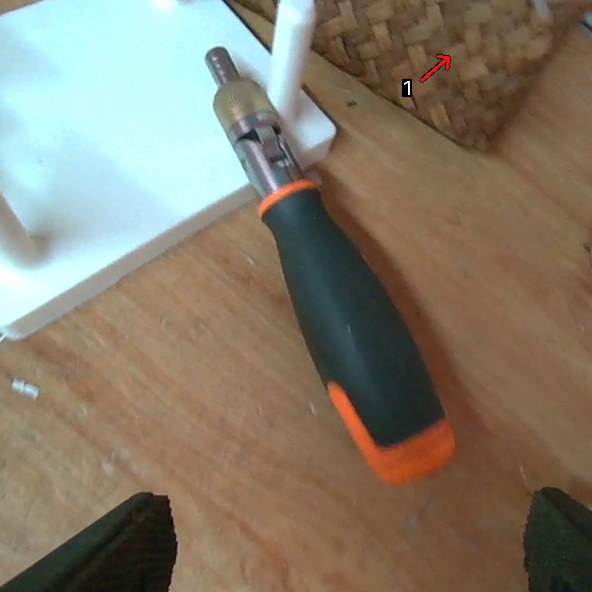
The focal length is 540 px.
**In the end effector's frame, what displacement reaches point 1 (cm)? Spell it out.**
four centimetres to the right; seven centimetres up; eighteen centimetres forward

